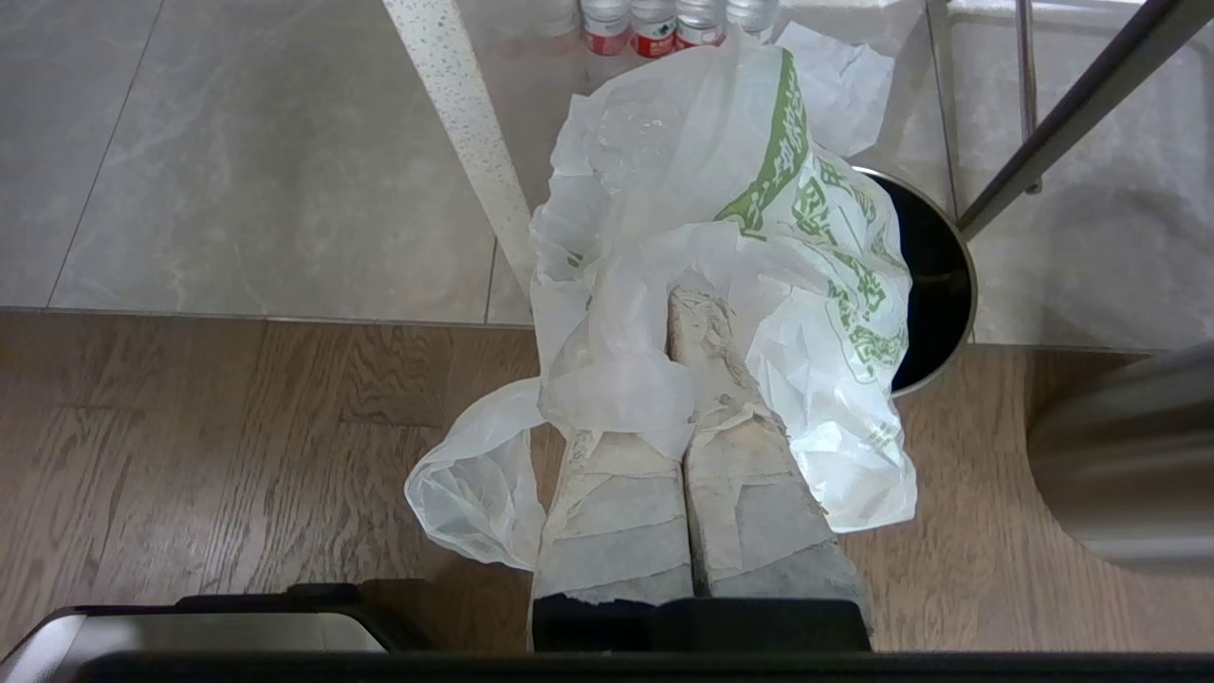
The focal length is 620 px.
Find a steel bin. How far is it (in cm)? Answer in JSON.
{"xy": [940, 286], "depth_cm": 51.6}
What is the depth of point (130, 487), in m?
0.752
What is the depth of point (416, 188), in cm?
86.0
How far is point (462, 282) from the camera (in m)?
0.810
